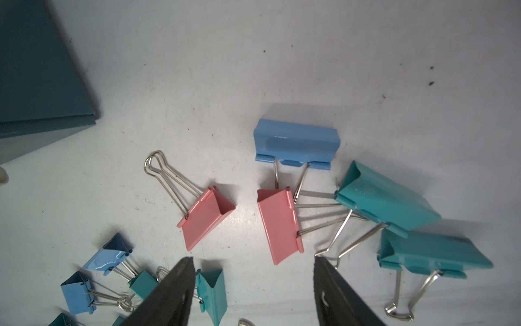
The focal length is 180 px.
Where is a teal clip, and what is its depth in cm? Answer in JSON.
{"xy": [386, 203], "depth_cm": 11.2}
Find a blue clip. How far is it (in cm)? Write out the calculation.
Pixel: (297, 144)
Endpoints: (254, 139), (336, 150)
Apparent size = √((336 − 254)² + (150 − 139)²) = 83 px
Physical size ≈ 5.1 cm
Distance = focal length × physical size / apparent size = 180 × 5.1 / 83 = 11.1 cm
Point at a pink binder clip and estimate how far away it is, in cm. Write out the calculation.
Pixel: (212, 207)
Endpoints: (146, 159), (212, 229)
Apparent size = √((212 − 146)² + (229 − 159)²) = 96 px
Physical size ≈ 7.9 cm
Distance = focal length × physical size / apparent size = 180 × 7.9 / 96 = 14.8 cm
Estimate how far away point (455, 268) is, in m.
0.12
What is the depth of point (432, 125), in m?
0.11
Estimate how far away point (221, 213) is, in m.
0.14
